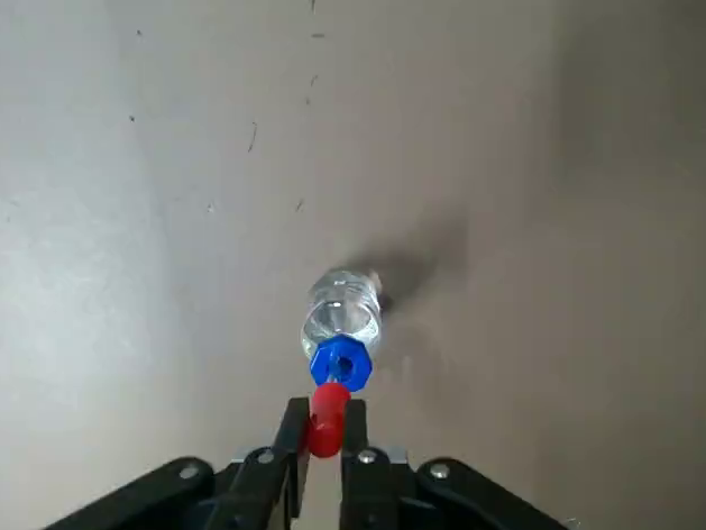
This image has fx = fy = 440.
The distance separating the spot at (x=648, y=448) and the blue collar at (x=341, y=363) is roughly 341 millimeters.
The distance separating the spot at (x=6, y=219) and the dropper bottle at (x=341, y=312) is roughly 264 millimeters.
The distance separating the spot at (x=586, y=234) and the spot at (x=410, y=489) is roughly 297 millimeters.
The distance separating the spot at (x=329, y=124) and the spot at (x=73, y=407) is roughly 326 millimeters.
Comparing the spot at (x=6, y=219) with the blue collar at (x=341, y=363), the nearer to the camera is the blue collar at (x=341, y=363).
